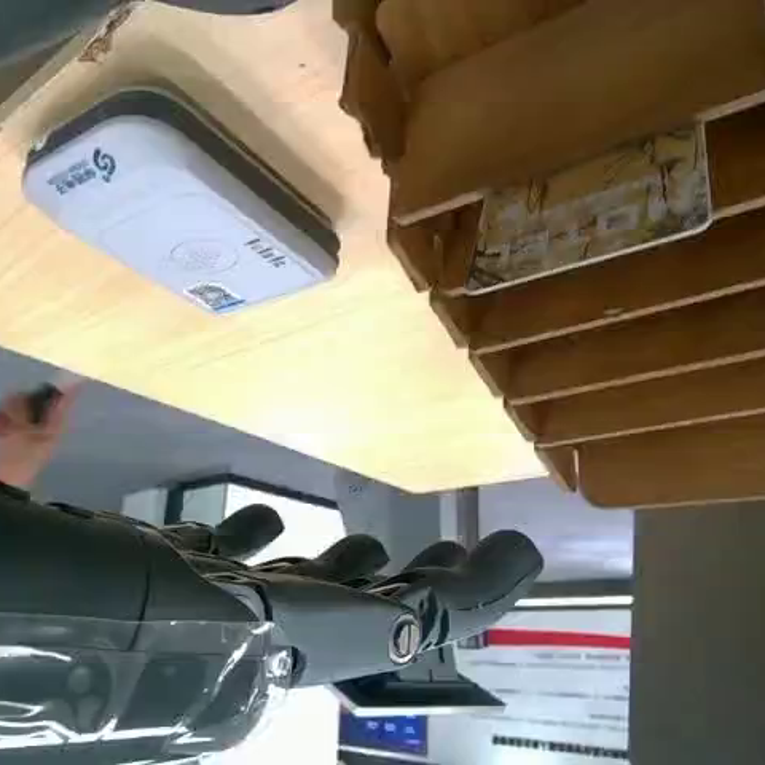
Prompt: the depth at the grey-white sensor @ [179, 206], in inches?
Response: About 11.1 inches.

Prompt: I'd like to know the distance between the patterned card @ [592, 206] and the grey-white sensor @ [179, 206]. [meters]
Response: approx 0.181 meters

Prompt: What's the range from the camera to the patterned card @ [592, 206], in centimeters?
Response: The patterned card @ [592, 206] sits about 15.6 centimeters away.

